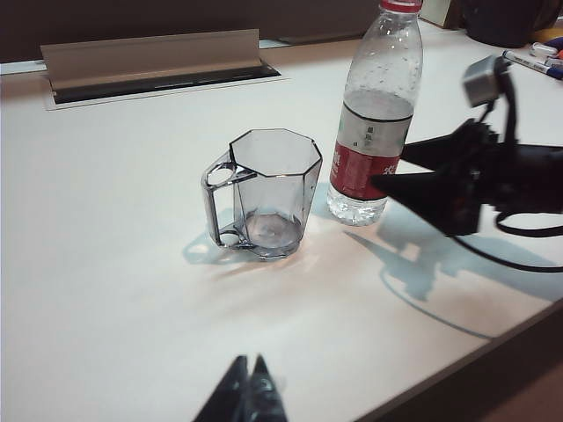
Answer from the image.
Scanning upward from the bottom edge of the image, which of the mug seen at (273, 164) or the bottle seen at (385, 69) do you hit last? -> the bottle
If the photo were rotated 180 degrees, would the bottle seen at (385, 69) be to the right or left of the mug? -> left
If a person looks straight into the lens, is the bottle seen at (385, 69) on their right side relative to the mug? -> no
Which of the mug or the bottle seen at (385, 69) has the larger y coordinate if y increases downward in the image? -> the mug
